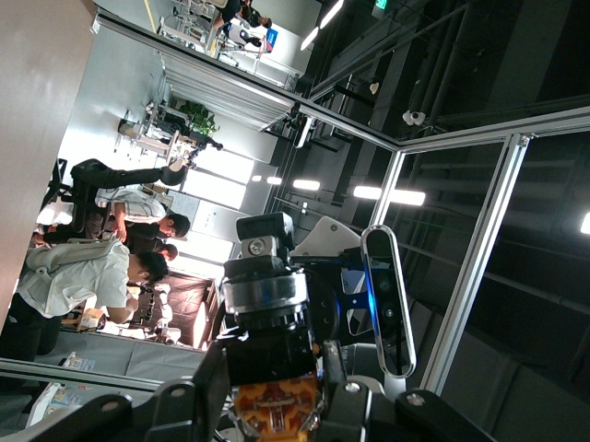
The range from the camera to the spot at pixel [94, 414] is 10.2 cm.
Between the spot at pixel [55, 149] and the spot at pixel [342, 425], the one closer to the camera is the spot at pixel [342, 425].
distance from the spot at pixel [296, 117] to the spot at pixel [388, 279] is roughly 105.5 cm
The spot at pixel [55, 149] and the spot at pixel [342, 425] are 126.0 cm apart.
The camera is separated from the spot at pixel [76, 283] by 192.3 cm.
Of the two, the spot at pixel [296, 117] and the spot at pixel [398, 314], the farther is the spot at pixel [296, 117].
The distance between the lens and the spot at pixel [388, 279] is 23.0 cm.
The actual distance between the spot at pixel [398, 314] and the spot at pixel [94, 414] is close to 17.3 cm.
